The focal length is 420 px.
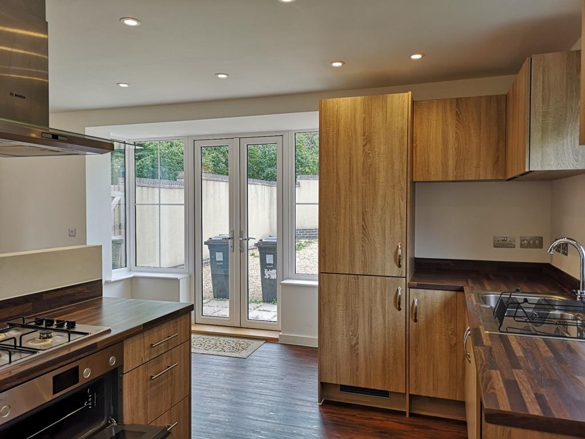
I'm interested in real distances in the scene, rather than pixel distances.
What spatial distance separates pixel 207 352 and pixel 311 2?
3309 mm

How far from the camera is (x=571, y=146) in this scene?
6.98 ft

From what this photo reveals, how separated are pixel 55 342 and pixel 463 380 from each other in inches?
94.6

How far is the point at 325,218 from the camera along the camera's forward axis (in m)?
3.07

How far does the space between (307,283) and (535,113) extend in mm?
2814

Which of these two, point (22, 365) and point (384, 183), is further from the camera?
point (384, 183)

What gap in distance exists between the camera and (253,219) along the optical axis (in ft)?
15.8

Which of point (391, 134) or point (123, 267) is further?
point (123, 267)

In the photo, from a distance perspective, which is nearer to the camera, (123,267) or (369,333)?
(369,333)

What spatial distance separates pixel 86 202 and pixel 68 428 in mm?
3285

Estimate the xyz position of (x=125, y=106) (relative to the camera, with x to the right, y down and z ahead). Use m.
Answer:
(-1.71, -1.16, 4.34)

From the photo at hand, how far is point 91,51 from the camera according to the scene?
279 cm

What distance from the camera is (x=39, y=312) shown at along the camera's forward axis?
84.4 inches

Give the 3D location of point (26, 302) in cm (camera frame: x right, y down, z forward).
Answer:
(-131, 41, 208)

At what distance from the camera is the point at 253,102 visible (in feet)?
12.9

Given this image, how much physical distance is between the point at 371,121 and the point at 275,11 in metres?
1.06

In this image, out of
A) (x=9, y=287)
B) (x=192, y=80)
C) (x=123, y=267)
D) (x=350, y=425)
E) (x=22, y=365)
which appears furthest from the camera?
(x=123, y=267)

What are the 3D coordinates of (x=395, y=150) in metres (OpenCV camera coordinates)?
(0.71, -0.47, 2.89)

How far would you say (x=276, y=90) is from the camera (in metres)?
3.68

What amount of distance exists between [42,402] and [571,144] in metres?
2.57

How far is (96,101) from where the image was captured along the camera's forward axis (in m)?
4.12

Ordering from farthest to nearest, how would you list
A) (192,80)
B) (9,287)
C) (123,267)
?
(123,267) > (192,80) > (9,287)

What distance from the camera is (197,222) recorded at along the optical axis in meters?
5.04
